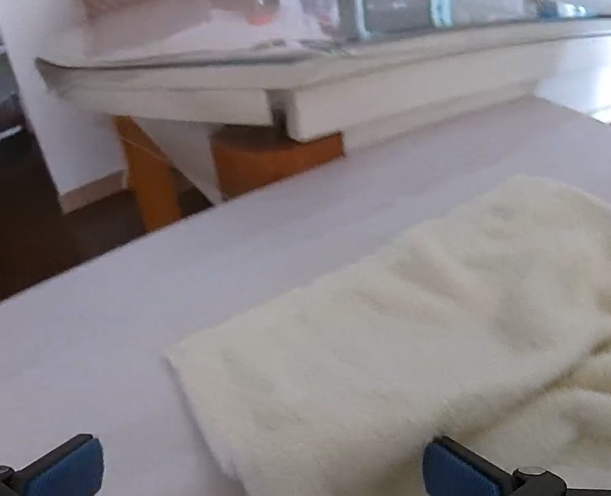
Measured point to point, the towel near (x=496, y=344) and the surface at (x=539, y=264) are 8 cm apart.
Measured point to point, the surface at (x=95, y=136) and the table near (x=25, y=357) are 167 cm apart.
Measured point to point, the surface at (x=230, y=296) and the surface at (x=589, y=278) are 20 cm apart.
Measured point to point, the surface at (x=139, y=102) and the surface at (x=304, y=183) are 16 cm apart.
